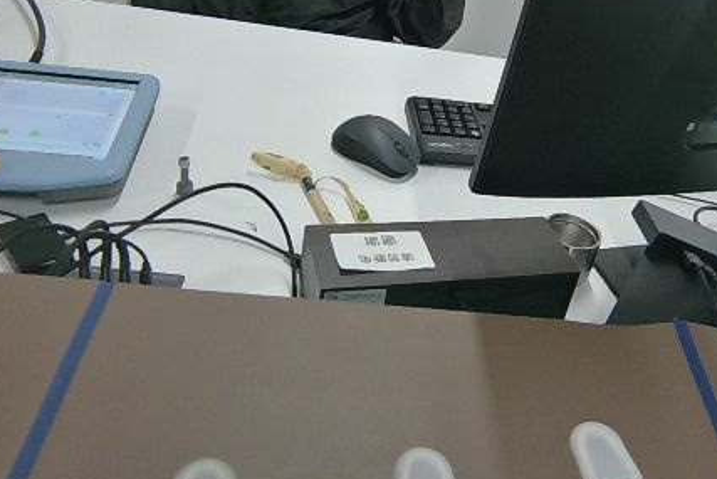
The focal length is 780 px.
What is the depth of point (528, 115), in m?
0.583
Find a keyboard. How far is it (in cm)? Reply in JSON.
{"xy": [447, 128], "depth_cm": 94.5}
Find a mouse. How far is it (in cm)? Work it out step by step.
Position in the image: (371, 142)
Edges: (340, 126), (417, 163)
Span in pixels = √((417 - 340)² + (163 - 126)²) = 85 px
True span ≈ 9.8 cm
Depth = focal length × true span / span in pixels = 780 × 9.8 / 85 = 89.9 cm
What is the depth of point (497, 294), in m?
0.649
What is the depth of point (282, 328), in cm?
49.8
